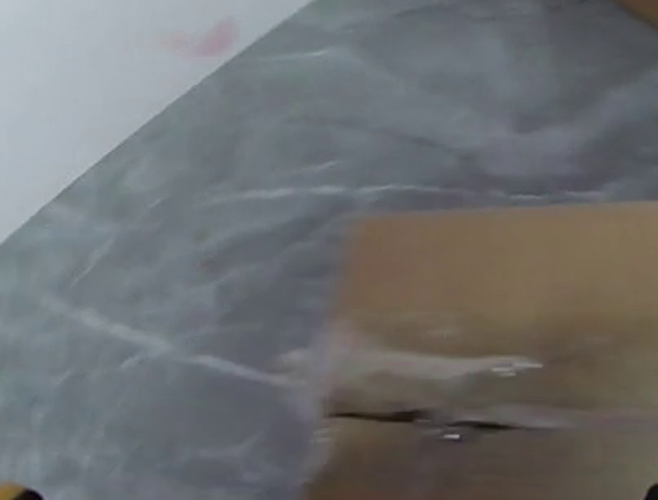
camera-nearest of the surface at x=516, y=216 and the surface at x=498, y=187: the surface at x=516, y=216
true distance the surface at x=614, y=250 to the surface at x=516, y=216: 0.032 m
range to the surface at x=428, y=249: 0.204 m
